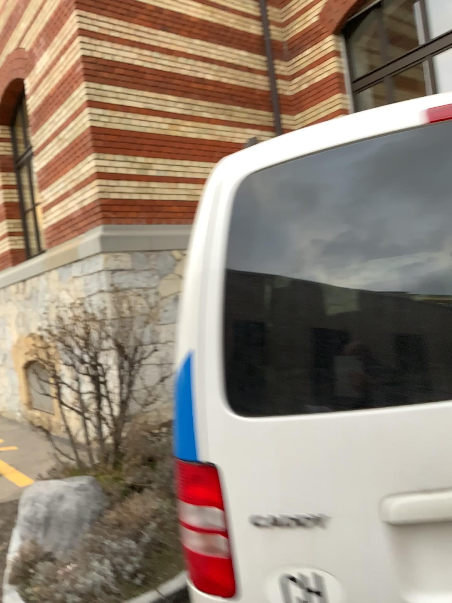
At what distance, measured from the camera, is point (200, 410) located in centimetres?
115

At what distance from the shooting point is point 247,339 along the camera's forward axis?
1.13m

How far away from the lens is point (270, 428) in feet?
3.53

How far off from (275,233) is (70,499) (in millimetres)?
2640

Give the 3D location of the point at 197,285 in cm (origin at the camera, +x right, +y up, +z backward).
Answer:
(-7, 2, -121)

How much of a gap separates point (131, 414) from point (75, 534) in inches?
51.8

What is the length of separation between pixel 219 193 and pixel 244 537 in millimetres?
789

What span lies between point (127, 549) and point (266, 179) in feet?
7.72

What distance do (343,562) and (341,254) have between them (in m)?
0.63

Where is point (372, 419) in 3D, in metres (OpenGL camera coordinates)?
(0.29, -0.25, -1.00)

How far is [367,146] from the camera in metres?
1.14

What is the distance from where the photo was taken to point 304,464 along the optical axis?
104 centimetres

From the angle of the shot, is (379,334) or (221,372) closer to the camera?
(379,334)

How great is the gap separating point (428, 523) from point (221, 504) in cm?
43

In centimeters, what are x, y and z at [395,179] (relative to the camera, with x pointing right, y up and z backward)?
(37, 25, -110)

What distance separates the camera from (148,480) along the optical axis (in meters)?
3.68

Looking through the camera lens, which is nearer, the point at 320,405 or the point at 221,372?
the point at 320,405

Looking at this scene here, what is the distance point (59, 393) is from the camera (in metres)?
3.75

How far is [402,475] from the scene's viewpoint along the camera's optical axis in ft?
3.23

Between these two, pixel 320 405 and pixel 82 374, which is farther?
pixel 82 374

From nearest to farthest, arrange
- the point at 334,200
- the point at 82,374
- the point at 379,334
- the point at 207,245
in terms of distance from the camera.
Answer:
1. the point at 379,334
2. the point at 334,200
3. the point at 207,245
4. the point at 82,374

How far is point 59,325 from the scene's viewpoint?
363 cm

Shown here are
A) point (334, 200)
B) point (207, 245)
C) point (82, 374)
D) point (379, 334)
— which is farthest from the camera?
point (82, 374)
